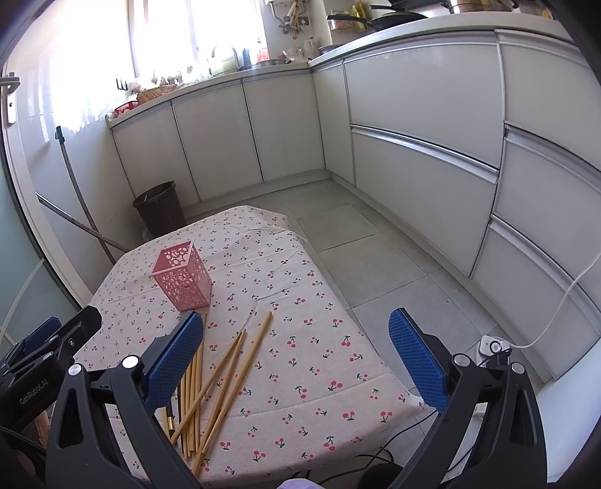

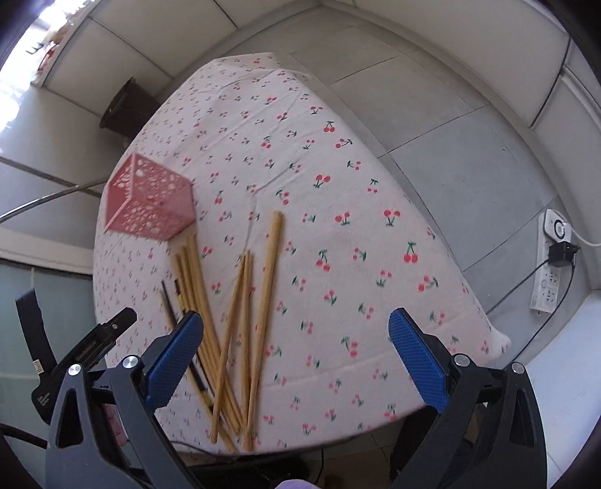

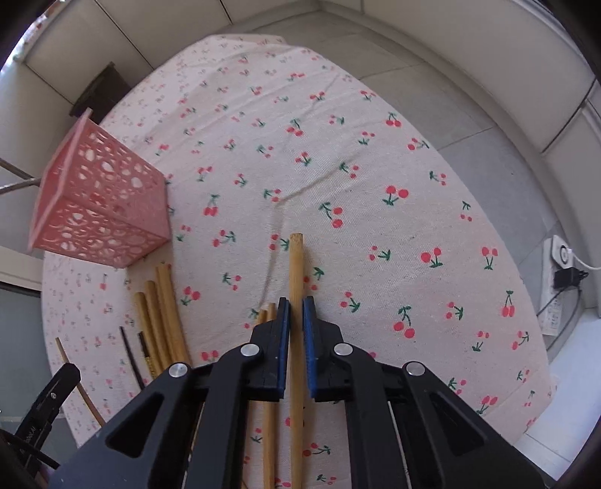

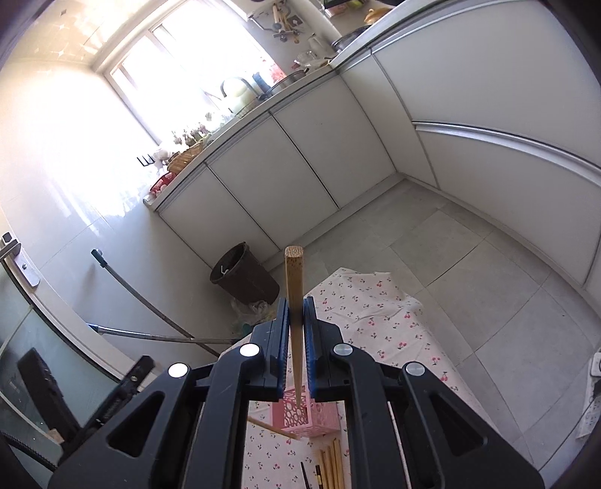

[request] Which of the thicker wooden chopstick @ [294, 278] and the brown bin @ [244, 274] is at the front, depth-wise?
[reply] the thicker wooden chopstick
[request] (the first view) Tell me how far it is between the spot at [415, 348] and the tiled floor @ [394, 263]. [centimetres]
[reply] about 74.9 cm
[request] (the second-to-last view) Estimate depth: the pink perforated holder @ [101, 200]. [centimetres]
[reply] about 10.4 cm
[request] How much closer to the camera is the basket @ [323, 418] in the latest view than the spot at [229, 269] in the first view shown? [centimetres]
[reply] 16.8 cm
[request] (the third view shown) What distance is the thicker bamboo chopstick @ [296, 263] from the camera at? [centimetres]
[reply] about 13.0 cm
